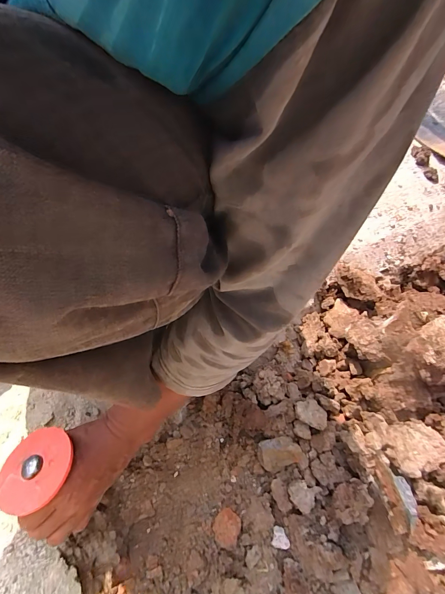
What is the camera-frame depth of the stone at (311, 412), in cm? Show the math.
Edges: (295, 414), (327, 414)
True span across the view ≈ 4.7 cm
Span in the image = 327 - 295 = 32 px
Focal length ≈ 320 px
Depth = focal length * true span / span in the image = 320 * 4.7 / 32 = 47.0 cm
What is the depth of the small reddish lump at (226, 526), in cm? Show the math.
Edges: (227, 507), (227, 550)
True span across the view ≈ 5.7 cm
Span in the image = 550 - 507 = 43 px
Depth = focal length * true span / span in the image = 320 * 5.7 / 43 = 42.4 cm
